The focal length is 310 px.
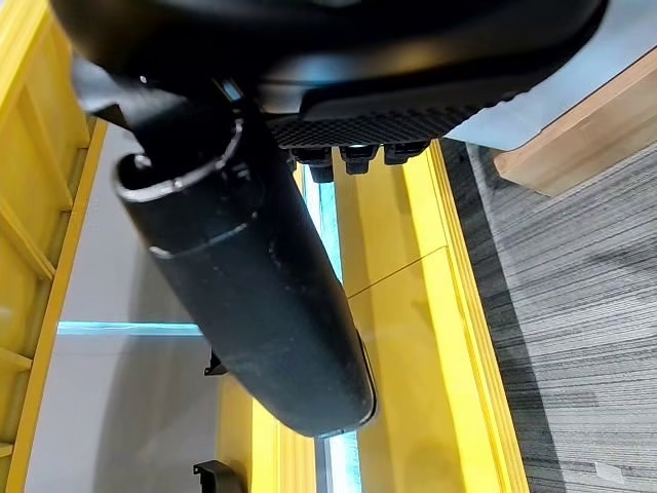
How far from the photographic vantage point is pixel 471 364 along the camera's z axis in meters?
0.612

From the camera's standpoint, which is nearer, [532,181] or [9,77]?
[9,77]

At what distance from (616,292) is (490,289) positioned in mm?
262

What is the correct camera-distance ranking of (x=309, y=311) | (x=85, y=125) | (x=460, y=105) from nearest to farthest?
(x=460, y=105), (x=309, y=311), (x=85, y=125)

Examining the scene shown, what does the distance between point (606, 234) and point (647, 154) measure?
6.23 inches

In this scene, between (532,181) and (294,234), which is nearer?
(294,234)

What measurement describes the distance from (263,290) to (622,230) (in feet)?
2.568

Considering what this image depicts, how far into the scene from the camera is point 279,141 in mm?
76

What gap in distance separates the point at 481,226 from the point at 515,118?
0.421 meters

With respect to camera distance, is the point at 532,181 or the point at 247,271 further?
the point at 532,181

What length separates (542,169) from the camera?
59.6 centimetres

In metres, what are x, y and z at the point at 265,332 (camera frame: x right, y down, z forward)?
(-0.016, 0.019, 0.077)

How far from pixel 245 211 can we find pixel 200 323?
0.032 metres

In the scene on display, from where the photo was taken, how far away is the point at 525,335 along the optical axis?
723 mm

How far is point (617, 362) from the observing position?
571 mm

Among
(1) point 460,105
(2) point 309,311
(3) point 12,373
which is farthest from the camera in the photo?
(3) point 12,373

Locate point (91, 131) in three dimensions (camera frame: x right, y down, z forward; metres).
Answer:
(-0.558, -0.292, 0.731)

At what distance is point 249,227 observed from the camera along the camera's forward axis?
0.065 m

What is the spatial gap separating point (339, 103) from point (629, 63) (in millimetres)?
592

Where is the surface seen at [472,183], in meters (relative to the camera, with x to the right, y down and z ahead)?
(0.428, -0.216, 0.922)

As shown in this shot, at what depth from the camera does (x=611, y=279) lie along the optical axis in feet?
1.963

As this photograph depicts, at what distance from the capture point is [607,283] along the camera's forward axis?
60.4cm

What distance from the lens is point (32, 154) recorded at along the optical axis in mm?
497
